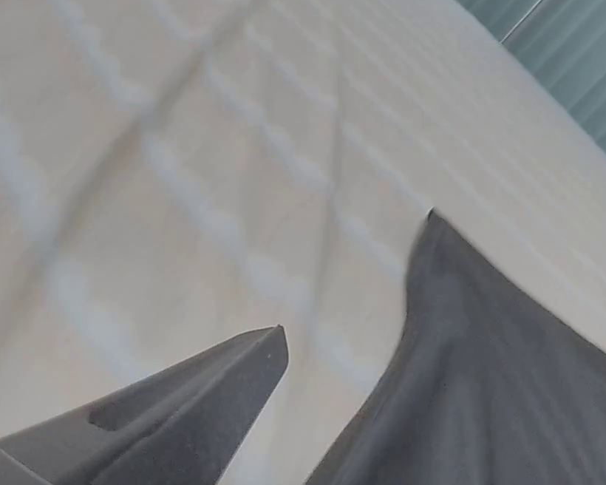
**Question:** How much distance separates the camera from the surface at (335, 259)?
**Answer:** 23.1 cm, roughly.

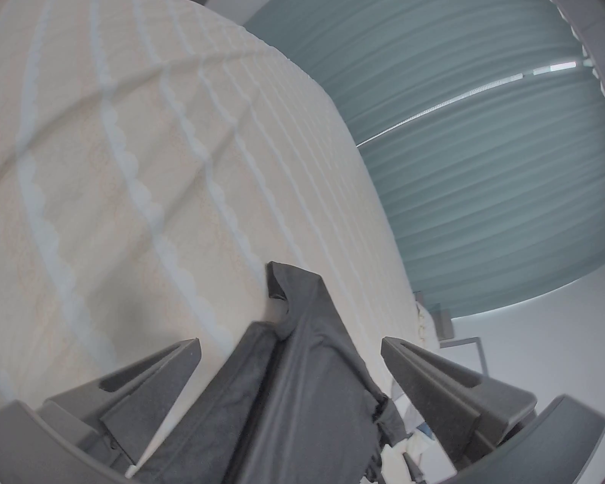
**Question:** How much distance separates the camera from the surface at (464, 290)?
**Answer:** 138.8 cm, roughly.

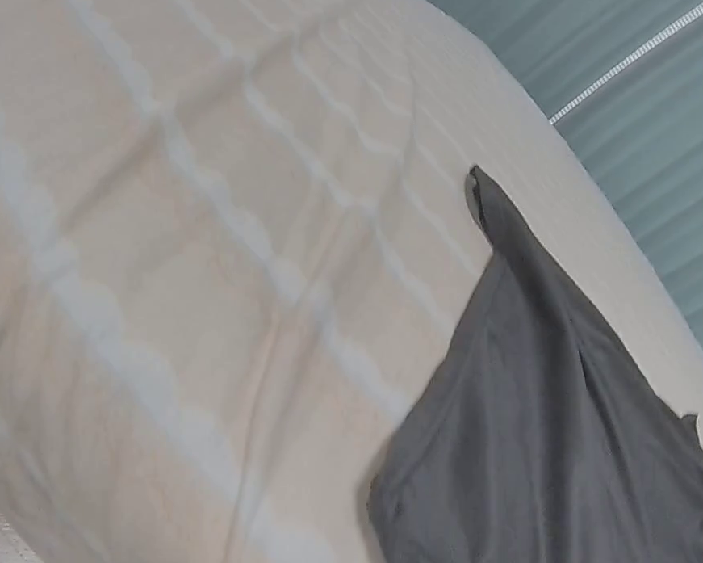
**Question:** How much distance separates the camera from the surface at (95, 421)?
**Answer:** 12.5 cm, roughly.

